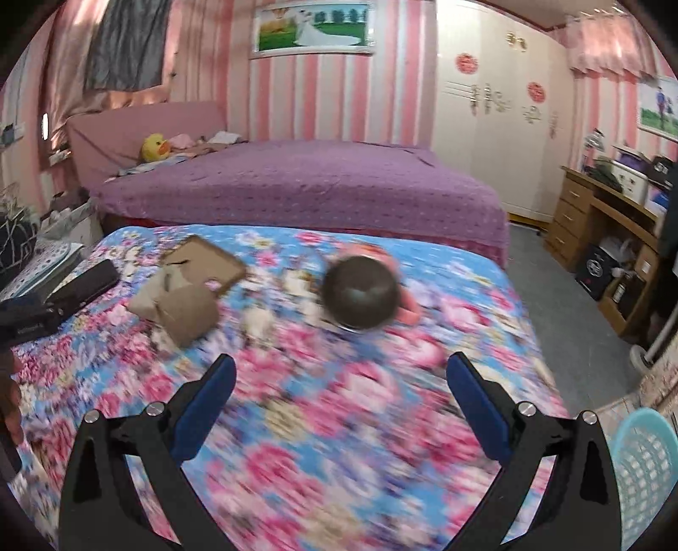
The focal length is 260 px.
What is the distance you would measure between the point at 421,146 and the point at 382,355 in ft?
8.478

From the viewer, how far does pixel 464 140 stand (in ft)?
6.038

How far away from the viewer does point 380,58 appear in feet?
6.418

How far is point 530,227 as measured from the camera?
2.125 metres

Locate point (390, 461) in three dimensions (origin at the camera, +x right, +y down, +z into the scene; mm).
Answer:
(35, 124, 143)

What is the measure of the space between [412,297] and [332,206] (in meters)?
0.674

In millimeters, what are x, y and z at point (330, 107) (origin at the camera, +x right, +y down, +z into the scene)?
(-99, -1793, 2330)

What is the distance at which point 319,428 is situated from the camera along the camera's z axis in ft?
0.536

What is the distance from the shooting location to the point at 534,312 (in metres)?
1.041

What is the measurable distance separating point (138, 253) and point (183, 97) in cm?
254.6

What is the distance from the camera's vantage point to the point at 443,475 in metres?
0.129

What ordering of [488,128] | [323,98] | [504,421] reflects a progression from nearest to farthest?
[504,421] → [488,128] → [323,98]

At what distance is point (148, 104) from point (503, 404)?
247.2 cm

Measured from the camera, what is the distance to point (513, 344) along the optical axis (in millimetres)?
220

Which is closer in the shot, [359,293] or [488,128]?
[359,293]

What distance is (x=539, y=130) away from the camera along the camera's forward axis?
1622mm

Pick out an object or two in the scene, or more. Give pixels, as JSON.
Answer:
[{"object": "pale blue plastic basket", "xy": [644, 466]}]

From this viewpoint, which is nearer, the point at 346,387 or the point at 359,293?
the point at 346,387
